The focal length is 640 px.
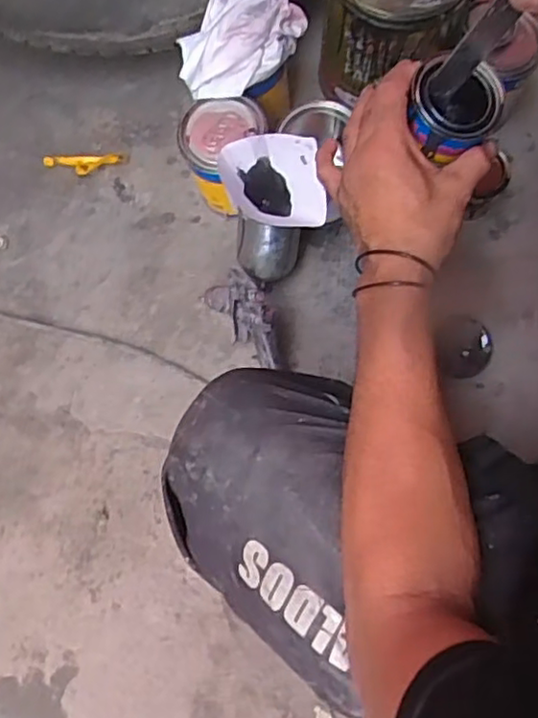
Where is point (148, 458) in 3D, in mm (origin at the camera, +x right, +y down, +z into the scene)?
(-147, 121, 791)

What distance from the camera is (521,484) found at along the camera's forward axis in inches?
17.83

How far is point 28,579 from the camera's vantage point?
766 millimetres

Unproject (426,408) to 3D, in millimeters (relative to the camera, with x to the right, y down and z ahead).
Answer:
(99, 31, 406)

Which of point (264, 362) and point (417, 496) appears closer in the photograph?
point (417, 496)

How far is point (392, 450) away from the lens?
1.289 ft

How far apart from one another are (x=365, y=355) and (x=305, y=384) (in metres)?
0.076

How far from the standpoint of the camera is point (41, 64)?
2.989 ft

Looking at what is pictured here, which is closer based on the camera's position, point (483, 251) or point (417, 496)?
point (417, 496)

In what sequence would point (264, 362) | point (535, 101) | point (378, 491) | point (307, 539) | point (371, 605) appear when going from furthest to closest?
point (535, 101), point (264, 362), point (307, 539), point (378, 491), point (371, 605)

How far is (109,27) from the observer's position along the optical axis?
0.794 metres

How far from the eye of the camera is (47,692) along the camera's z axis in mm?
743

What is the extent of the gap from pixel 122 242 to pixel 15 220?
0.158 metres

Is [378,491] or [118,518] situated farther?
[118,518]

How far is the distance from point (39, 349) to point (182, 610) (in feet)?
1.233

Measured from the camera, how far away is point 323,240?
0.830 meters

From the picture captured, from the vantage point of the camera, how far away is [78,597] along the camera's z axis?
29.99 inches

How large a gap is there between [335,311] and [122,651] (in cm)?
47.3

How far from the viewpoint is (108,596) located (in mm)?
762

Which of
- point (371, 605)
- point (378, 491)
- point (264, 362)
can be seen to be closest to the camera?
point (371, 605)

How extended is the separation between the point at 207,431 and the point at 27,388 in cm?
47.2

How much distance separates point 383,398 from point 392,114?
19.9 cm

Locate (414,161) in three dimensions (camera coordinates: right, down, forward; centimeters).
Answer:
(10.4, -14.0, 44.6)
